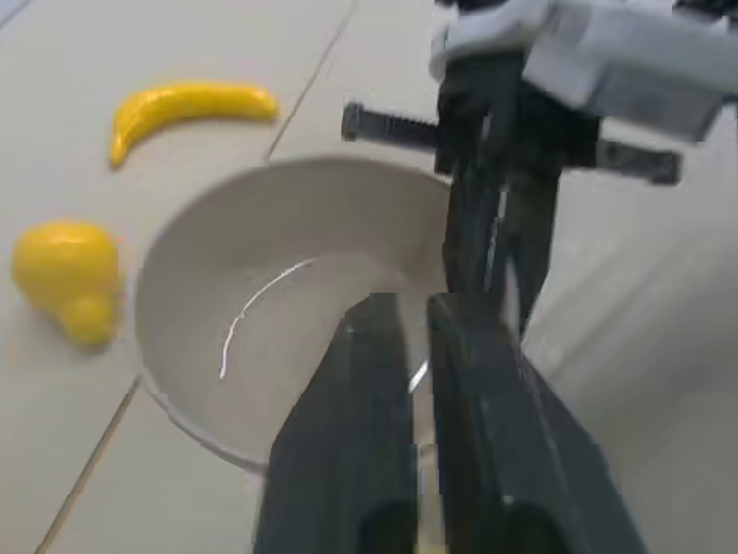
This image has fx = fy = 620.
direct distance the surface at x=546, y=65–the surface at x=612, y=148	6.8cm
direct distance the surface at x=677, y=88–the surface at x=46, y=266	35.5cm
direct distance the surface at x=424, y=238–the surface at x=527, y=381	16.0cm
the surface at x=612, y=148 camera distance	21.3cm
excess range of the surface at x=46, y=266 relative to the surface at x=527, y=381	30.3cm
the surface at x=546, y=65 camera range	15.8cm
